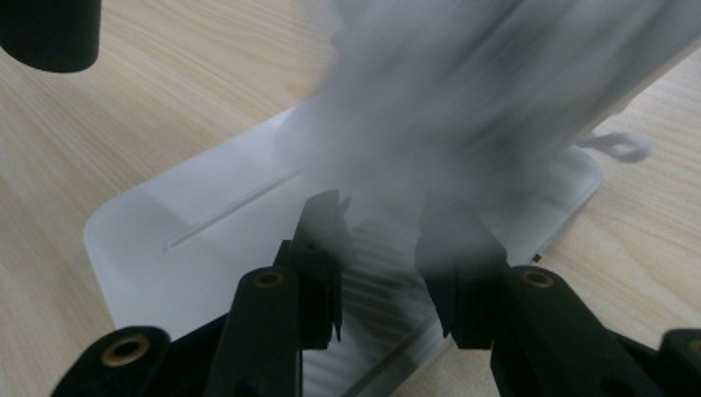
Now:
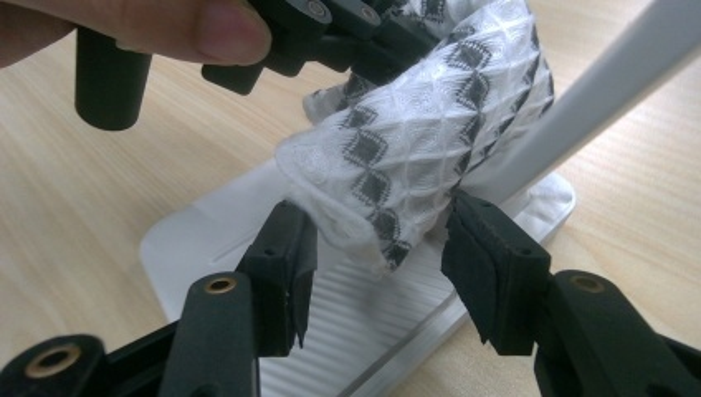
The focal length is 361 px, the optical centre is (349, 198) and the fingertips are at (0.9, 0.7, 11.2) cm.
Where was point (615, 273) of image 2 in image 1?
[646, 260]
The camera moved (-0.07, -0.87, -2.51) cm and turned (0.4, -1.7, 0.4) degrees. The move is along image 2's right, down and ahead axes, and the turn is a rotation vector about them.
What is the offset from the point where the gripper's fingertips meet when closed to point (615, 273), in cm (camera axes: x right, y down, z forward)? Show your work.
Match in image 1: (646, 260)
Lens distortion: small
Corrected for the turn = (646, 260) rotated by (-0.4, 1.7, -0.4) degrees = (665, 262)
Disparity in x = 665 - 615 = 50 px
Pixels from centre = 665 - 349 = 316 px
Depth = (focal length × move right - pixels from centre × move ahead) / disparity = (361 × (-0.07) - 316 × (-2.51)) / 50 = (-25.27 - (-793.16)) / 50 = 767.89 / 50 = 15.4 cm
Right of the camera ≈ 11.5 cm
Down from the camera ≈ 3.3 cm
From the fingertips = (right, down, depth) - fingertips = (11.5, 3.3, 15.4) - (0.9, 0.7, 11.2) = (10.6, 2.6, 4.2) cm
Between the fingers? no
